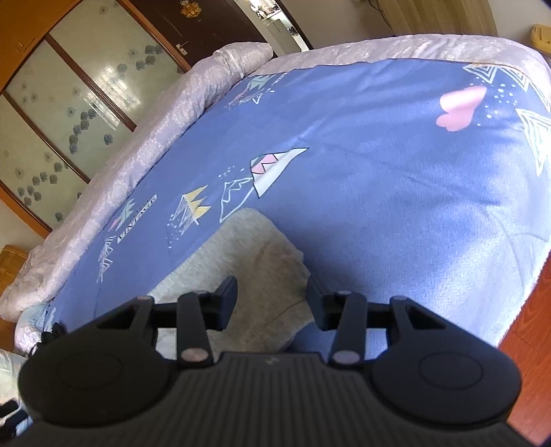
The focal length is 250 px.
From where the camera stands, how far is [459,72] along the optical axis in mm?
223

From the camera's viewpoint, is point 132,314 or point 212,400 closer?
point 212,400

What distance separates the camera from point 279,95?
49.9cm

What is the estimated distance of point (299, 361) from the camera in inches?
2.13

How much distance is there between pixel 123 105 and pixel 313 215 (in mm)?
2251

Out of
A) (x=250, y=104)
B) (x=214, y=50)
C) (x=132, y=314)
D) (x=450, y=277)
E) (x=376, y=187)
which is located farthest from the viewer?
(x=214, y=50)

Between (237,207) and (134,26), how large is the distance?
229.0cm

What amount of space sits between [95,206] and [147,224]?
0.513 metres

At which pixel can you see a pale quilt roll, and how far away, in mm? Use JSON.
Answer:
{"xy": [144, 144], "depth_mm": 789}

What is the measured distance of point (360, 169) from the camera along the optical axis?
0.240m

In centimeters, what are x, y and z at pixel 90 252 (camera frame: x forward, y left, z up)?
(74.0, 65.8, -11.5)

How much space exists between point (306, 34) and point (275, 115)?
1783mm

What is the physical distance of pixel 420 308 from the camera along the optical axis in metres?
0.075

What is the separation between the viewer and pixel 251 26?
2133 millimetres

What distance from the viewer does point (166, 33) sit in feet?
5.455

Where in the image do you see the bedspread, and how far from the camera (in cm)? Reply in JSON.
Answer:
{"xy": [378, 165], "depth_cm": 22.7}

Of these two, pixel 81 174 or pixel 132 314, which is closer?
pixel 132 314

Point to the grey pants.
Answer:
[255,268]

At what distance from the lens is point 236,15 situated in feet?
6.565

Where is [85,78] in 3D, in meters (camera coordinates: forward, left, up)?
(1.471, 1.597, 1.206)
